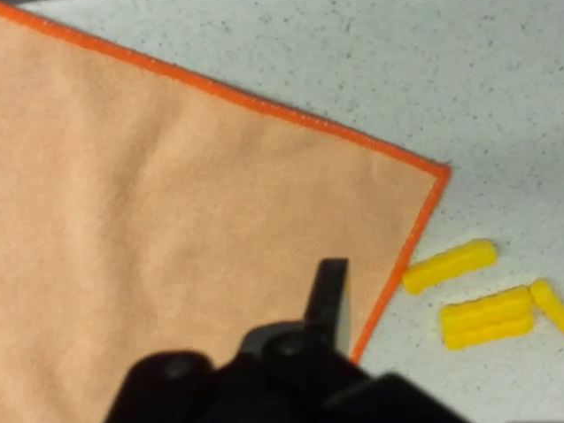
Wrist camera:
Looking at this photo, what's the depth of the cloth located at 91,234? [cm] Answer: 33.5
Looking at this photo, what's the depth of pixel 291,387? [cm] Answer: 10.8
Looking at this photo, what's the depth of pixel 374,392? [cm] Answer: 9.5
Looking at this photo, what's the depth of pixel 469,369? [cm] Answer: 38.2
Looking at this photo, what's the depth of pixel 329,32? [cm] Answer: 29.5
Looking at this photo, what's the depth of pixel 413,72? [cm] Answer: 30.3
